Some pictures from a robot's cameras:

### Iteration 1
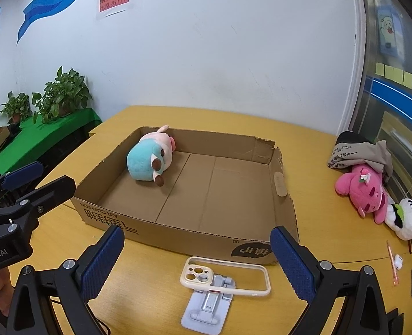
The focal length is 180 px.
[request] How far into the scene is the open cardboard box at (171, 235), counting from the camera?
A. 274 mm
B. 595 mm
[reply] A. 274 mm
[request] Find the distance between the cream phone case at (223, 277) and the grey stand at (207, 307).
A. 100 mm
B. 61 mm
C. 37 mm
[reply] B. 61 mm

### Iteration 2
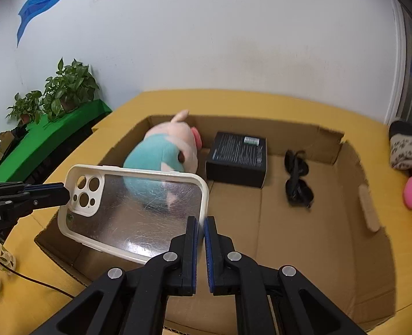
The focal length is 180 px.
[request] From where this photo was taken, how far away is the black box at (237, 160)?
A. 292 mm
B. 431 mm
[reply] A. 292 mm
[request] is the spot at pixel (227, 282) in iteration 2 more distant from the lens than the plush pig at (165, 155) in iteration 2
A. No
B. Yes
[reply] A. No
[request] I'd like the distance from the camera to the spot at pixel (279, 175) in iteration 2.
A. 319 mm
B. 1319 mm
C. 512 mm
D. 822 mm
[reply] A. 319 mm
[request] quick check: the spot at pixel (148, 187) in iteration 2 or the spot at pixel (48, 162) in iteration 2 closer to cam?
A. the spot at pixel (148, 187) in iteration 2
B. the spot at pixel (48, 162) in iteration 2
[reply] A. the spot at pixel (148, 187) in iteration 2
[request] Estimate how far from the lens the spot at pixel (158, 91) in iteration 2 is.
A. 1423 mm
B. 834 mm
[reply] B. 834 mm
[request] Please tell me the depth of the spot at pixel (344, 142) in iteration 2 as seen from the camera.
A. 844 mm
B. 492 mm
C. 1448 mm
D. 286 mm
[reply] D. 286 mm
